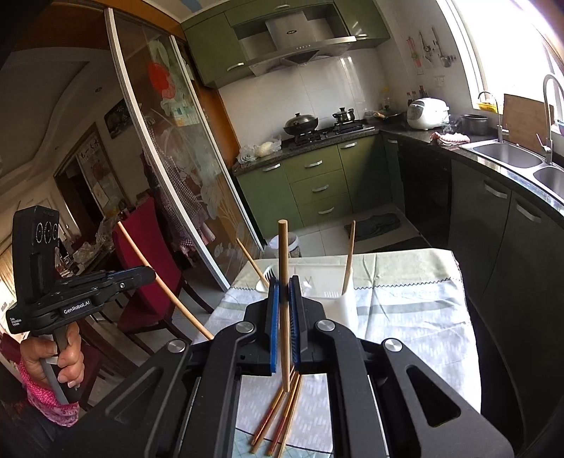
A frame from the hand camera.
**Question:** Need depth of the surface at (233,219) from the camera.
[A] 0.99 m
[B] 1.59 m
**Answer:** [B] 1.59 m

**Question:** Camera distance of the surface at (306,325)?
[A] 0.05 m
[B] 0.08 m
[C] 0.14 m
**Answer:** [B] 0.08 m

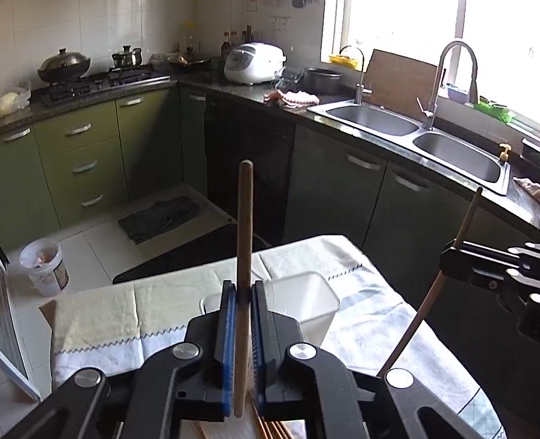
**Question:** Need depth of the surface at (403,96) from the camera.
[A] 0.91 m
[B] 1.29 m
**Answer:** [B] 1.29 m

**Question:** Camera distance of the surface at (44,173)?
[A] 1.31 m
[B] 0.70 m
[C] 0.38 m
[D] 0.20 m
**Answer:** [A] 1.31 m

